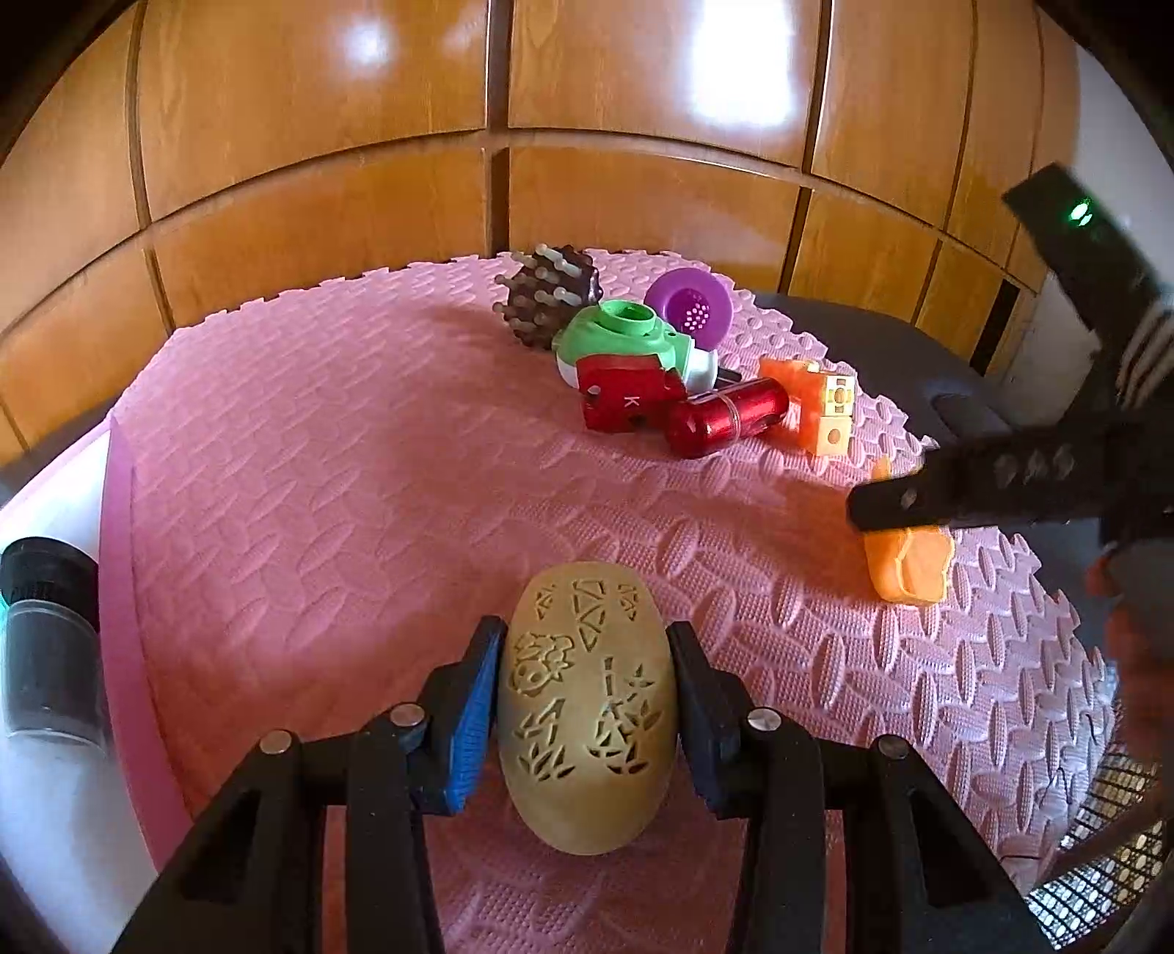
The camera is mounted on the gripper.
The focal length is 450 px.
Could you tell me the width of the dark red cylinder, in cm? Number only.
2.3
